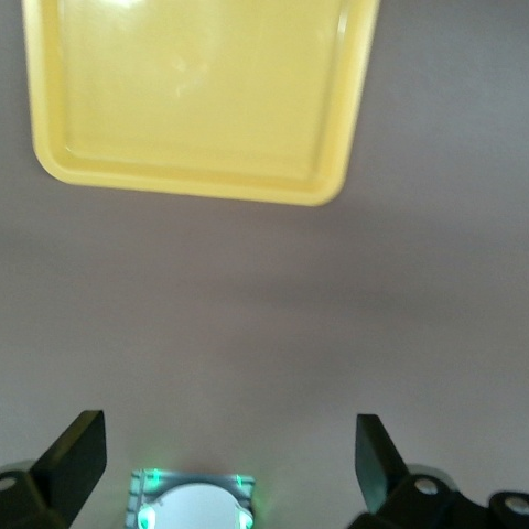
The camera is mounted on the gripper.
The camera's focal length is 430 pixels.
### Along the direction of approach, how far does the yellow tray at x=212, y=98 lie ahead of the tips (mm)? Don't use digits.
Three hundred twenty-eight millimetres

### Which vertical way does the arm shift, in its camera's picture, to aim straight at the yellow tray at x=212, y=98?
Up

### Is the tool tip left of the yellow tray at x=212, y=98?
Nope

